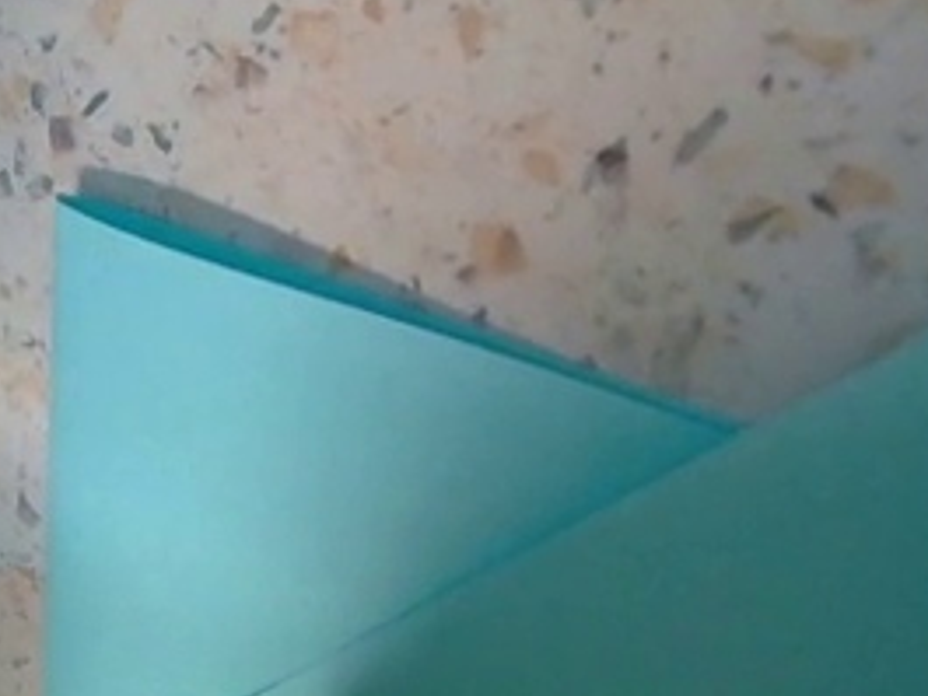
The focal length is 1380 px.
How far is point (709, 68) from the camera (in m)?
0.067
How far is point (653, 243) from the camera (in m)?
0.071
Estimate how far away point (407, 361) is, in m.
0.083
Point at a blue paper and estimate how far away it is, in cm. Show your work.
Location: (288, 456)
Edges: (181, 231), (388, 616)
Apparent size = √((388 − 181)² + (616 − 231)²) = 437 px
Physical size ≈ 3.0 cm
Distance from the camera = focal length × physical size ÷ apparent size = 1380 × 3.0 ÷ 437 = 9.5 cm
